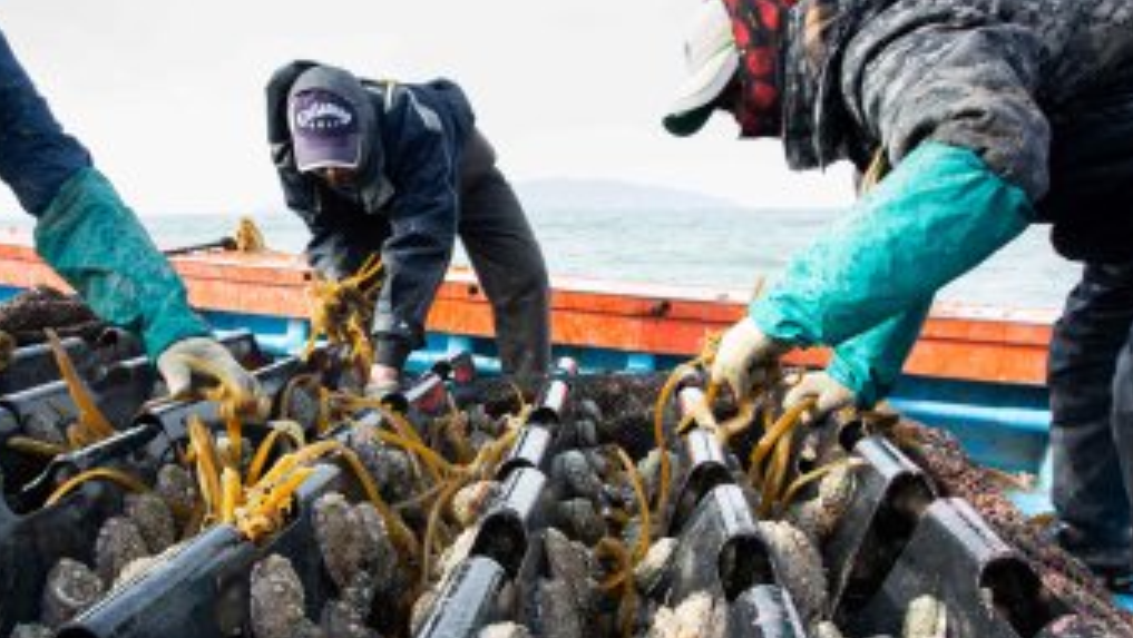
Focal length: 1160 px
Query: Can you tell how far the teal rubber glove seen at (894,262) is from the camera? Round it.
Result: approximately 137 centimetres
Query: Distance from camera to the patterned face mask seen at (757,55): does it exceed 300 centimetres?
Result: nope
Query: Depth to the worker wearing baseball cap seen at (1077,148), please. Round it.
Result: approximately 157 centimetres
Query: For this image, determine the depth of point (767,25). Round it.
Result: approximately 161 centimetres
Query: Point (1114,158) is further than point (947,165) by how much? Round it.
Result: approximately 27 centimetres
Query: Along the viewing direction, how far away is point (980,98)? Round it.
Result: approximately 130 centimetres
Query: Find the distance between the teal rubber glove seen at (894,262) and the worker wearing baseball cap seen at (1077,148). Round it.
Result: approximately 43 centimetres
